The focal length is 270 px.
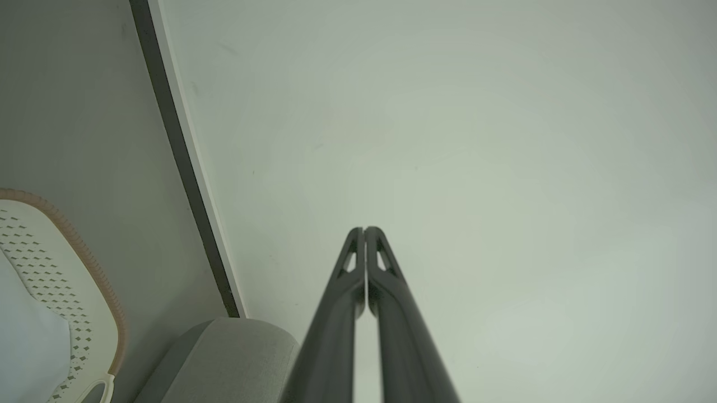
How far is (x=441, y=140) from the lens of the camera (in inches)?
25.44

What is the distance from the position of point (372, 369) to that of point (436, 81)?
103.5 centimetres

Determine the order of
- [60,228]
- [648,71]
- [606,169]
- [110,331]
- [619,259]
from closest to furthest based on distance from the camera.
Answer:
[60,228] < [110,331] < [648,71] < [606,169] < [619,259]

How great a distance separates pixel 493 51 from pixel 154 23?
69.9 centimetres

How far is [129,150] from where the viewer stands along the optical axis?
555mm

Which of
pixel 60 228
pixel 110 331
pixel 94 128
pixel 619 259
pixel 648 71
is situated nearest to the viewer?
pixel 60 228

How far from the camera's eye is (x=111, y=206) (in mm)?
520

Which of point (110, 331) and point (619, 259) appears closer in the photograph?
point (110, 331)

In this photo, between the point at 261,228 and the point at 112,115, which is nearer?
the point at 112,115

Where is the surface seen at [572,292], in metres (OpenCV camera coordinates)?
(0.683, 0.254, 0.857)

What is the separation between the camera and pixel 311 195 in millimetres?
730

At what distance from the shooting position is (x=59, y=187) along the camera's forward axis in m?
0.421

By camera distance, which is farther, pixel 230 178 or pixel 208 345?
pixel 230 178

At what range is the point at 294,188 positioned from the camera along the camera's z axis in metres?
0.722

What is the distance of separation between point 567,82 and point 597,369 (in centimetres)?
115.9

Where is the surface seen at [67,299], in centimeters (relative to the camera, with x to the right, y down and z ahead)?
(-40.8, 12.0, 36.0)

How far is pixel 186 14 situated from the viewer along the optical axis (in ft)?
1.764

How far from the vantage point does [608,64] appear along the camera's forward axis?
1.799 ft

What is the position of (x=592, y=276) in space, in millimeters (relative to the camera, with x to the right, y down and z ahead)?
(724, 196, 823)

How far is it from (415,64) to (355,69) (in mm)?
127

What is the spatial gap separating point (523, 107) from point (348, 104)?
0.392m

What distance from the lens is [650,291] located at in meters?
0.844

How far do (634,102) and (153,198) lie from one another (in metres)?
1.116
